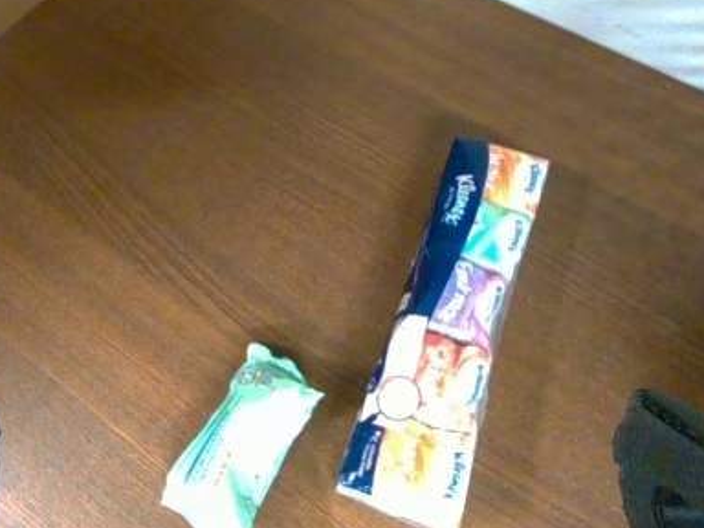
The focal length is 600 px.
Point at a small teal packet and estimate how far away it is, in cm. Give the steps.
Position in the image: (224, 470)
Opposite edges: (205, 426), (280, 465)
Size in pixels = √((280 - 205)² + (465 - 426)²) = 85 px
Real size ≈ 5.5 cm
Distance = focal length · real size / size in pixels = 600 · 5.5 / 85 = 38.8 cm
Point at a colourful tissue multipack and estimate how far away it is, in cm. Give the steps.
Position in the image: (415, 431)
Opposite edges: (397, 320), (496, 347)
Size in pixels = √((496 - 397)² + (347 - 320)²) = 103 px
Real size ≈ 6.5 cm
Distance = focal length · real size / size in pixels = 600 · 6.5 / 103 = 37.9 cm
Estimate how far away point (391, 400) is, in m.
0.365
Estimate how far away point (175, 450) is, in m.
0.409
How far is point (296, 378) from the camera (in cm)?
39.2
